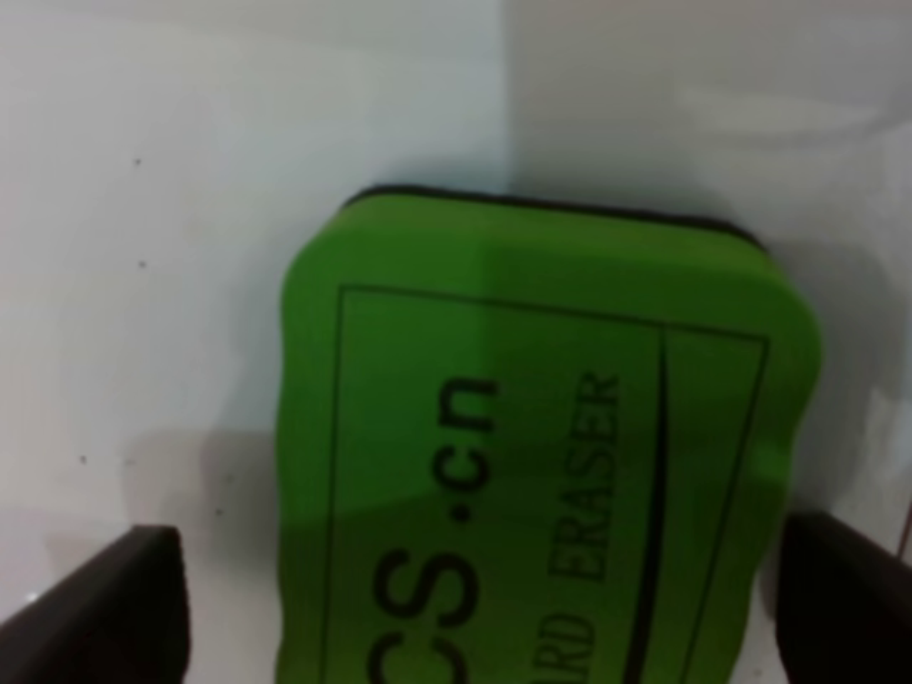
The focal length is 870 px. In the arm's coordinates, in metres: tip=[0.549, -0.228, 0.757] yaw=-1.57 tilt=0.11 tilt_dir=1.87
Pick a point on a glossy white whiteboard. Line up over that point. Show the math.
Glossy white whiteboard: at (185, 215)
Where the gripper would land: (477, 559)
Error right in the picture: about -0.043 m
Error up in the picture: about 0.042 m
Picture right, in the arm's axes = (cos(yaw), sin(yaw)) = (cos(-1.57), sin(-1.57)) = (0.001, -1.000)
Picture up, in the arm's axes = (-sin(yaw), cos(yaw)) = (1.000, 0.001)
Move = error right * picture right + error up * picture up = -0.043 * (0.001, -1.000) + 0.042 * (1.000, 0.001) = (0.042, 0.043) m
Target = tip + move = (0.549, -0.228) + (0.042, 0.043) = (0.591, -0.185) m
Length of the move = sqrt(0.042^2 + 0.043^2) = 0.060 m
Lined up before the move (within 0.02 m)? 0.060 >= 0.02, so no
